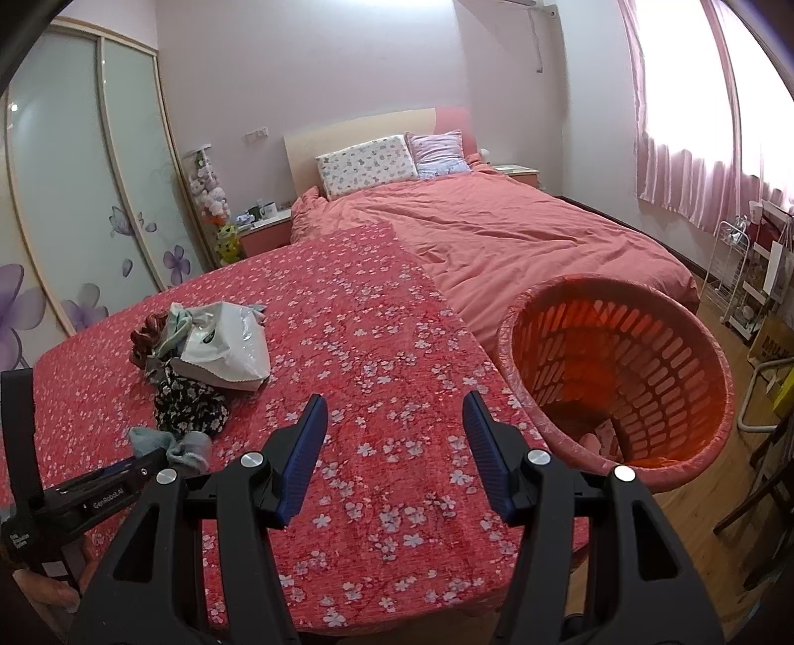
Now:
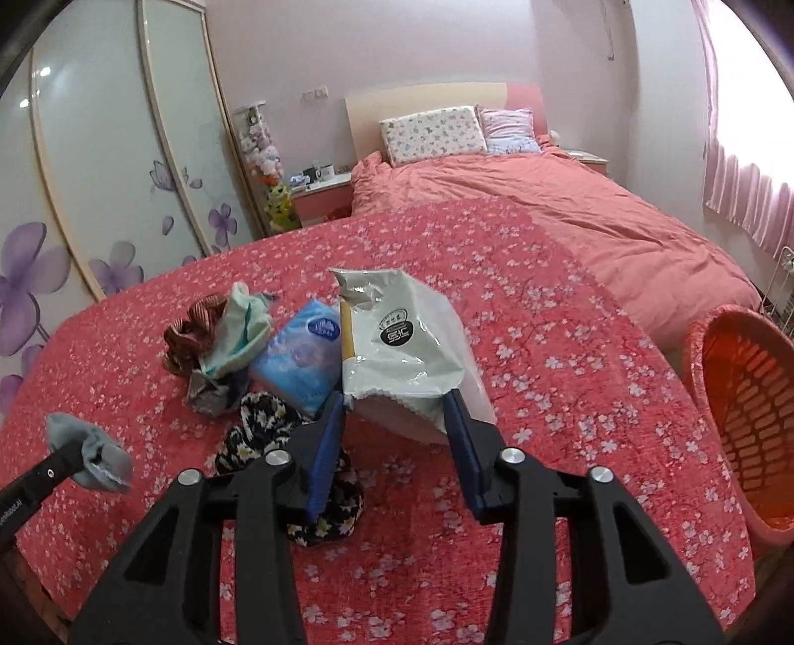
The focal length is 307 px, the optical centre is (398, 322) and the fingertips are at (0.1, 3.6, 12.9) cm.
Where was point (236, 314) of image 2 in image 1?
[173, 320]
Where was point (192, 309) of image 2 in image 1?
[147, 319]
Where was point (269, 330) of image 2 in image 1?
[188, 324]
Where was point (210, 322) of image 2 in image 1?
[158, 326]
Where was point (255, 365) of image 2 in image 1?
[180, 347]
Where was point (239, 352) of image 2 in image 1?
[172, 340]
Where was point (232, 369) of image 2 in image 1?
[168, 349]
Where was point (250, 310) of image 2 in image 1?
[179, 315]
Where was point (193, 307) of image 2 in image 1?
[147, 318]
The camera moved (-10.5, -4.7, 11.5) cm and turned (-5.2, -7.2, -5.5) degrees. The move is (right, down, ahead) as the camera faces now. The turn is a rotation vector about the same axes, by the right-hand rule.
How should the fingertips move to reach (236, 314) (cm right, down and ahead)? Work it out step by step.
Match in image 1: (173, 320)
Lens distortion: too large to triangulate
Depth by eye ≈ 19.4 cm
Right of the camera ≈ -11.3 cm
Down from the camera ≈ -0.6 cm
Offset = (right, down, depth) - fingertips = (-11.3, -0.6, 19.4) - (0.1, 3.6, 12.9) = (-11.4, -4.2, 6.5) cm
Would closing now pinch that exact spot? no
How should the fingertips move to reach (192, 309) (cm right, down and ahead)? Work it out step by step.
Match in image 1: (147, 319)
Lens distortion: too large to triangulate
Depth by eye ≈ 18.5 cm
Right of the camera ≈ -14.8 cm
Down from the camera ≈ -1.0 cm
Offset = (right, down, depth) - fingertips = (-14.8, -1.0, 18.5) - (0.1, 3.6, 12.9) = (-14.9, -4.6, 5.6) cm
Would closing now pinch that exact spot? no
